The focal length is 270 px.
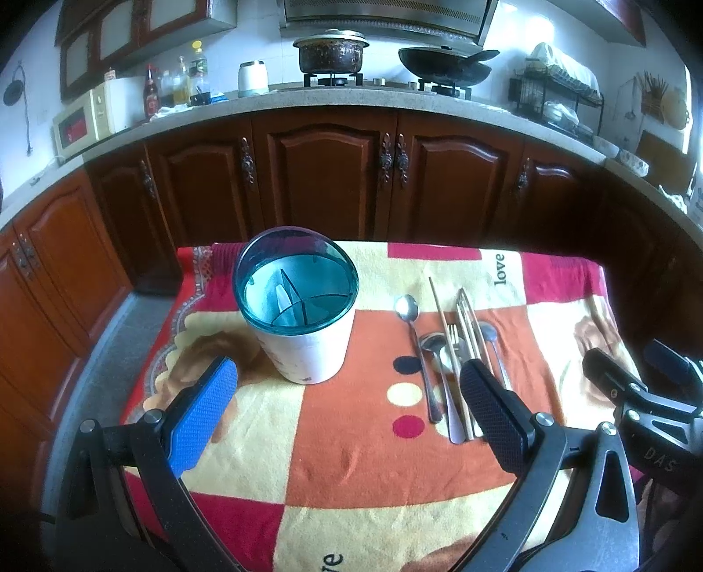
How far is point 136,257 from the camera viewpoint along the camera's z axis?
93.0 centimetres

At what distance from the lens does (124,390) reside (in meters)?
0.739

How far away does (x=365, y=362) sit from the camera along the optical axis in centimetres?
32.7

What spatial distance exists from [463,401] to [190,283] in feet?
1.550

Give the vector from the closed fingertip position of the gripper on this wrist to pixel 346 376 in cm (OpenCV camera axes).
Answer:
(-0.1, 7.0, 18.2)

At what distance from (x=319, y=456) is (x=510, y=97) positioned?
1523 mm

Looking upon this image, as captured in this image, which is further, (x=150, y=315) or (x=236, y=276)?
(x=150, y=315)

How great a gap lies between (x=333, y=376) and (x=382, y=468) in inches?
4.91

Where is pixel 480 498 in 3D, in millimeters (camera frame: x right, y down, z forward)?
(137, 215, 190)

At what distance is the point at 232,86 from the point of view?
92.7 cm

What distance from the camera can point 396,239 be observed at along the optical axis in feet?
2.822

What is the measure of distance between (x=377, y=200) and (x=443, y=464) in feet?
2.311

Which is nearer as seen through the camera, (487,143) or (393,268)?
(393,268)

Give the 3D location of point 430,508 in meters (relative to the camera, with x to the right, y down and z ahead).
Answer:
(0.081, 0.215, 0.190)

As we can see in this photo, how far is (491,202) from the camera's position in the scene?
2.432 feet

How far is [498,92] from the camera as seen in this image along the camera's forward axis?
90.0 cm

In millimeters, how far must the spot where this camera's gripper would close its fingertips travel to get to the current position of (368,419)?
177

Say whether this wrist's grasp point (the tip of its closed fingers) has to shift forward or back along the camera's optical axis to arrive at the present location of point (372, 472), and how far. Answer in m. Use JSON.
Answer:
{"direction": "forward", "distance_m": 0.093}

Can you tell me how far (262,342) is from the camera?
9.60 inches

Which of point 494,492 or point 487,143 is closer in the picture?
point 494,492

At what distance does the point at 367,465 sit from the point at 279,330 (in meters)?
0.163

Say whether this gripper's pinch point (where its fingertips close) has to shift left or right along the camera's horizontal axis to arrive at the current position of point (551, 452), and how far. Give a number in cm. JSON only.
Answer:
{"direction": "right", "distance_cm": 5.7}

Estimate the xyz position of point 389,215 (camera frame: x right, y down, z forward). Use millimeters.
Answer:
(128, -222, 805)

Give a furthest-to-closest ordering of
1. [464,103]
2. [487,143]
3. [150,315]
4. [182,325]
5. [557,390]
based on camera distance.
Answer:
[150,315]
[487,143]
[464,103]
[182,325]
[557,390]

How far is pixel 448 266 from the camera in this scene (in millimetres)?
407

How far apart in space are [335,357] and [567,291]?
1.476 ft

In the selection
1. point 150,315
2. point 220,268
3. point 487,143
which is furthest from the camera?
point 150,315
